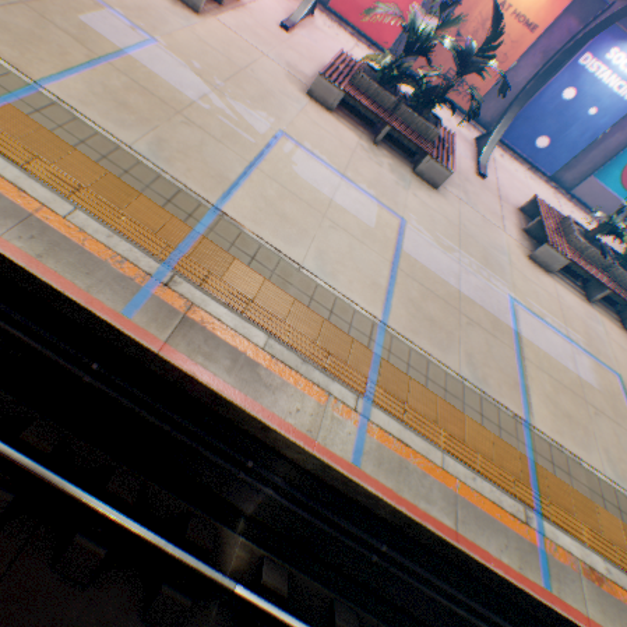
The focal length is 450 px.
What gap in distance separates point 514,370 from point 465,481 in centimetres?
289

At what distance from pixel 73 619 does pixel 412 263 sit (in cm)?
698

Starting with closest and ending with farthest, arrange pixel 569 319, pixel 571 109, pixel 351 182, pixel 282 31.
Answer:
1. pixel 351 182
2. pixel 569 319
3. pixel 282 31
4. pixel 571 109

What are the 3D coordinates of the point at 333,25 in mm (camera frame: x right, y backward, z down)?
(653, -14667, -9923)

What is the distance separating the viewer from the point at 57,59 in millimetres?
6110

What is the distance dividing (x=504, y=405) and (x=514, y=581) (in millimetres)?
2549

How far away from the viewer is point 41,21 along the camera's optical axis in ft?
20.9

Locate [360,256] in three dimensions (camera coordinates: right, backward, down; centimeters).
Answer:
(78, -764, -101)

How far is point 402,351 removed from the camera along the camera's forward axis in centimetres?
689

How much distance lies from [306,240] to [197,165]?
2.06m

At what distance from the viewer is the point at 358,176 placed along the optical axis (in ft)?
30.4

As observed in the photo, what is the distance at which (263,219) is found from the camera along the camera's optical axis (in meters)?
6.72

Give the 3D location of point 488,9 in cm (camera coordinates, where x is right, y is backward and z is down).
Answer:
(546, -1386, -964)

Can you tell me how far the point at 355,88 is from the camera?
410 inches

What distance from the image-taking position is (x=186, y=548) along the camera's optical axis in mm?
4814

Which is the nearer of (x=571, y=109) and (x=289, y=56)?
(x=289, y=56)

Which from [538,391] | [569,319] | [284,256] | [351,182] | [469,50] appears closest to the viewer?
[284,256]

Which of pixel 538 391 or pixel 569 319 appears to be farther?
pixel 569 319

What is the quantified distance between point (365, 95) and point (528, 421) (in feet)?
25.6

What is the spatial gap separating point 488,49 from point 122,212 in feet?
28.7

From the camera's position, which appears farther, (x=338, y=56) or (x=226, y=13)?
(x=338, y=56)

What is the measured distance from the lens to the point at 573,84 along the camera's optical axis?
14791 millimetres

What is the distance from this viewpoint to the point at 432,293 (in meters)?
8.22
